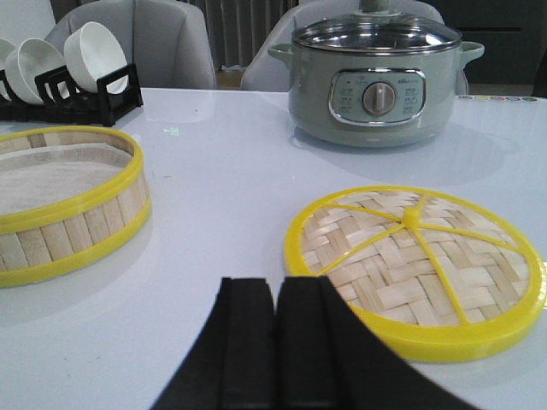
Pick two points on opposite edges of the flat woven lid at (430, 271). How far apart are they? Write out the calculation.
Actual size ≈ 21.5 cm
Endpoints: (326, 196), (522, 338)
Size in the image = √((522 - 326)² + (338 - 196)²) = 242 px
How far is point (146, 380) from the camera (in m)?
0.285
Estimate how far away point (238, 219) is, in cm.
45.4
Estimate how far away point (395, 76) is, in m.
0.518
